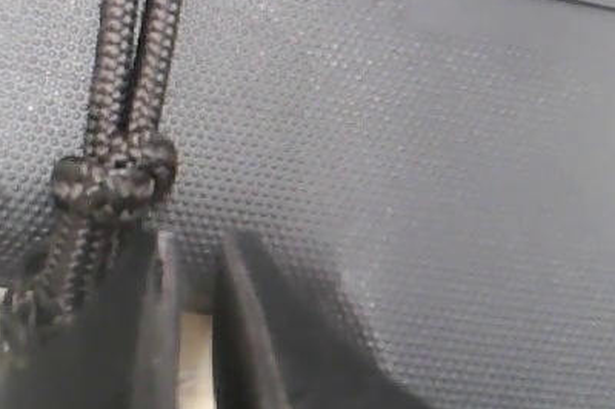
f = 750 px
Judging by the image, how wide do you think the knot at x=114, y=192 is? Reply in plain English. Approximately 0.4 inches.
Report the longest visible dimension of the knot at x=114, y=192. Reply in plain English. Estimated 0.8 inches.
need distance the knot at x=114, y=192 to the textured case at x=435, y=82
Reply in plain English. My estimate is 2.6 inches.
